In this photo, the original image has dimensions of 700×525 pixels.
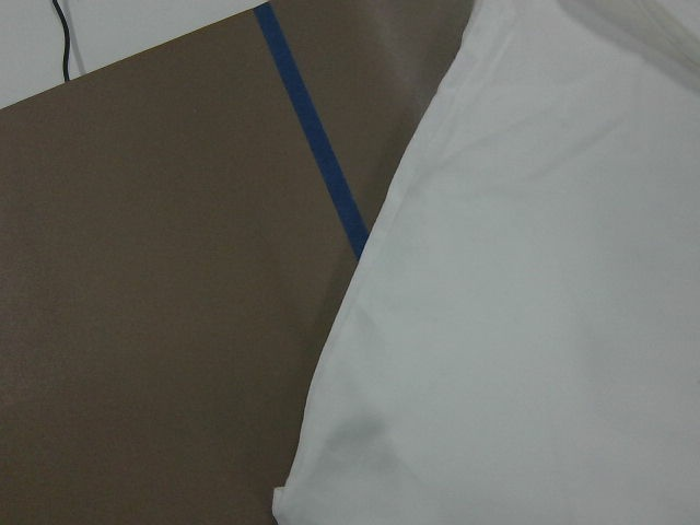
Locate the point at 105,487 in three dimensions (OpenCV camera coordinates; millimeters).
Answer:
(-114, 103, 235)

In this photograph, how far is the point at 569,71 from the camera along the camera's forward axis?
262 mm

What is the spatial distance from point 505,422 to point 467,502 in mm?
38

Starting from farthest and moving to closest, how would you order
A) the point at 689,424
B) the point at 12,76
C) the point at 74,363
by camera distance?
the point at 12,76 → the point at 74,363 → the point at 689,424

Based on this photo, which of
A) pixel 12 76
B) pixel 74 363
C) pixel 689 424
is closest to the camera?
pixel 689 424

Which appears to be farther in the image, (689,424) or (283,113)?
(283,113)

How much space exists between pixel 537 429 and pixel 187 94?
0.244 meters

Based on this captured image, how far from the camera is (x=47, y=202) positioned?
272mm

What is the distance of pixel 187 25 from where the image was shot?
0.408m

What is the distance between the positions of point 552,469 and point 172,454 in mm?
171

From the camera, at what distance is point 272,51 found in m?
0.279

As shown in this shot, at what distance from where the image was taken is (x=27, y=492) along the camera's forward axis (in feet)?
0.780

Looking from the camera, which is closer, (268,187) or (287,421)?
(287,421)

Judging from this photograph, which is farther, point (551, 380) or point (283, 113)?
point (283, 113)

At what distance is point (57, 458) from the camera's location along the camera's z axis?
0.789ft

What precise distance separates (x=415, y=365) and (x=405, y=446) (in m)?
0.036

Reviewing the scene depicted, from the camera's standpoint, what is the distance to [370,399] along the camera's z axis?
9.15 inches

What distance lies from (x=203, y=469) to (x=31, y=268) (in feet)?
0.455

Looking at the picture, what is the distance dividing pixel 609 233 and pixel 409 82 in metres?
0.125

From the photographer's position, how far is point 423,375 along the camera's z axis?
0.762 feet

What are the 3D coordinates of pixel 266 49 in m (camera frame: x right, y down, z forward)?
(-0.046, -0.119, 0.281)

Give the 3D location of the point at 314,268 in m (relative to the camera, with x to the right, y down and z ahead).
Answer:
(-0.018, 0.001, 0.250)

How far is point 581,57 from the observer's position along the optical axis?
0.863 ft
